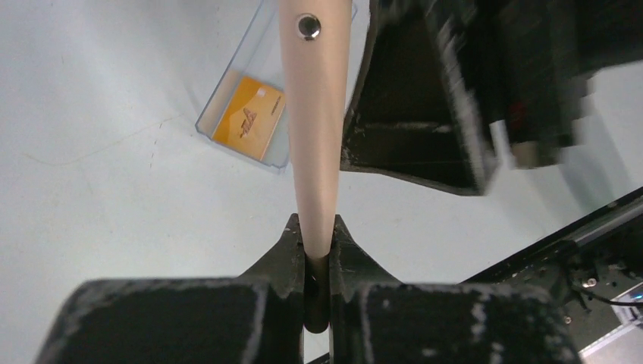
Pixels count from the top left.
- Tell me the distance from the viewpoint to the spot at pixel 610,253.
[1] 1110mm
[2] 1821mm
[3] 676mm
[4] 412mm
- [4]
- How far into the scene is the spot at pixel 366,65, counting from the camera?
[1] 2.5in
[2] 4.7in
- [2]
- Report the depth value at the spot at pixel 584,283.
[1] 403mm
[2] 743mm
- [1]
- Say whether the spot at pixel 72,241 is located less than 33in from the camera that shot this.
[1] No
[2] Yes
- [2]
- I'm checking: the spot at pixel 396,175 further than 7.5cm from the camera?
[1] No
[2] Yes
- [2]
